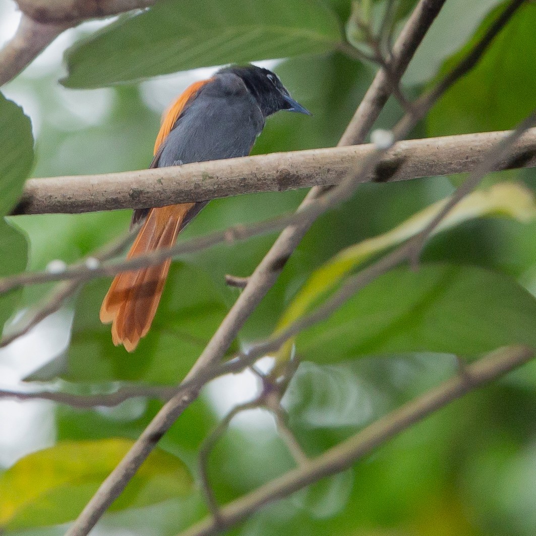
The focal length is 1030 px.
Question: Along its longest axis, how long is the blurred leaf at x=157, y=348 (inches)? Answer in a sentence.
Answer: The span of the blurred leaf at x=157, y=348 along its longest direction is 3.6 inches.

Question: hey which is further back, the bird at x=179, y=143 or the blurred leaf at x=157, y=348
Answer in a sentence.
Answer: Looking at the bird at x=179, y=143 and the blurred leaf at x=157, y=348, the one further back is the bird.

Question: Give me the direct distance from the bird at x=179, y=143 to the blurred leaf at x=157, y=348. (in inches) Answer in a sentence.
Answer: Measured point to point, the bird at x=179, y=143 and the blurred leaf at x=157, y=348 are 5.9 inches apart.

